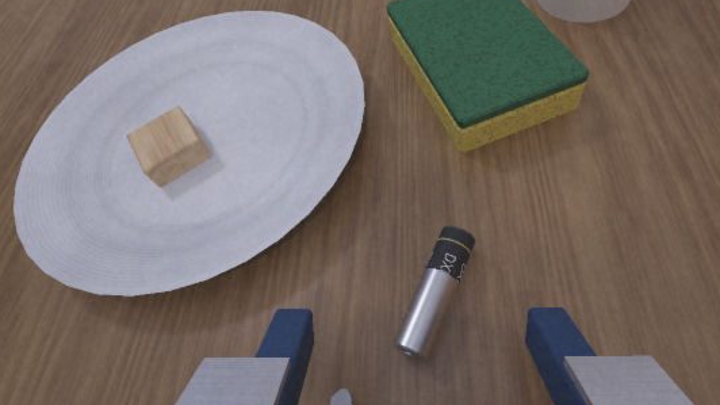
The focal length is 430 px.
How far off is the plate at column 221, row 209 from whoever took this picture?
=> 20.7 centimetres
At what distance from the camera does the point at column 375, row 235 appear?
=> 18.8 centimetres
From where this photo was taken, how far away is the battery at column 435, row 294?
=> 15.4 centimetres
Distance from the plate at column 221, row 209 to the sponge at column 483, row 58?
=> 14.3 centimetres
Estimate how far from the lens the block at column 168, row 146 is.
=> 21.4 centimetres
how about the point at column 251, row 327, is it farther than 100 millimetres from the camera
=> yes
